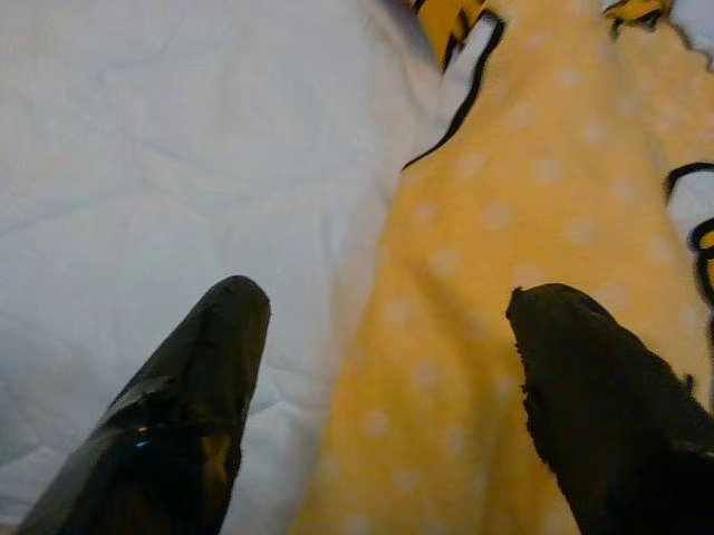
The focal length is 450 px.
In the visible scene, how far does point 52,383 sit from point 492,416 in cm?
18.5

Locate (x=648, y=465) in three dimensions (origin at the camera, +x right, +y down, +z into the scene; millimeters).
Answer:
(39, 27, 59)

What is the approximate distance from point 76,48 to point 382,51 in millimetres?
189

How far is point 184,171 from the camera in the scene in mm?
236

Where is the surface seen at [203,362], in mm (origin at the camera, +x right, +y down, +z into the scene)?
(-23, 16, 70)

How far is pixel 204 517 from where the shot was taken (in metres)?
0.062

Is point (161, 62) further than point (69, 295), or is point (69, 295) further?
point (161, 62)

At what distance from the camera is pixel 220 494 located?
65 millimetres

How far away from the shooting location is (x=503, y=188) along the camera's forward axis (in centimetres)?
18.0

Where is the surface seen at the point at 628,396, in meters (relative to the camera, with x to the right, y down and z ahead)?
(0.040, 0.020, 0.065)

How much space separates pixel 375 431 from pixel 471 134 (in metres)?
0.133

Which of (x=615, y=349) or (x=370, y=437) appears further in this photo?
(x=370, y=437)

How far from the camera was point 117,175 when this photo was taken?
0.231m

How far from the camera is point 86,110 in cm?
24.9

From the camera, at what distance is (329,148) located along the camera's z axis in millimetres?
255

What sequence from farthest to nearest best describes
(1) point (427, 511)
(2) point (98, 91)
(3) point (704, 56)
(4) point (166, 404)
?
(3) point (704, 56) > (2) point (98, 91) > (1) point (427, 511) > (4) point (166, 404)

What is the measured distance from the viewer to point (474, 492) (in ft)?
0.537

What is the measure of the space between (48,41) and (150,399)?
0.986ft

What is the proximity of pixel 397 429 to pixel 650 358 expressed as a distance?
11.5 centimetres

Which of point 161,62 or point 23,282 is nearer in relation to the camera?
point 23,282

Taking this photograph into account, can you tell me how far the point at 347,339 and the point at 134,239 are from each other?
0.366 ft

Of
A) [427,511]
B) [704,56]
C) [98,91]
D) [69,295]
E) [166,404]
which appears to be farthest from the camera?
[704,56]

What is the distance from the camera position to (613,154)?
182 mm
